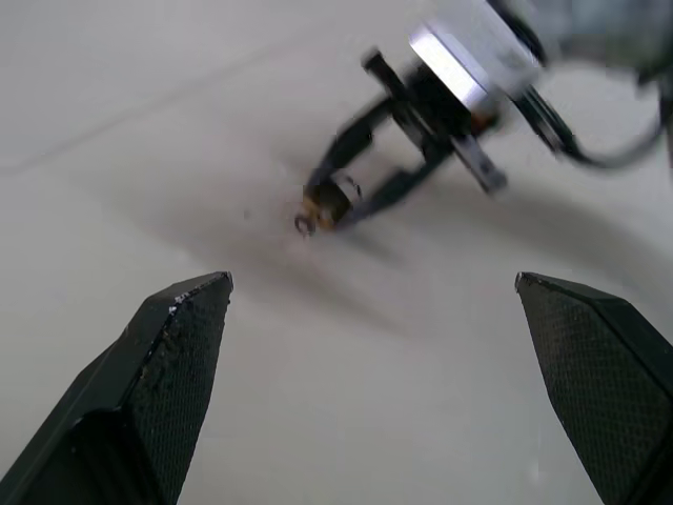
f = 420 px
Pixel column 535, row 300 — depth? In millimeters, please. 93 millimeters.
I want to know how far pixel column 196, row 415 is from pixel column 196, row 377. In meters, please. Around 0.007 meters, point to point.
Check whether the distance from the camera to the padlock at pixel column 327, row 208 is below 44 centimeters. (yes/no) Yes
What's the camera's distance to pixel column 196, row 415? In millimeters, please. Close to 78 millimeters.
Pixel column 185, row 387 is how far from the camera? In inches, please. 2.9 inches.
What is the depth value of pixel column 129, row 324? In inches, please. Depth: 2.7 inches.
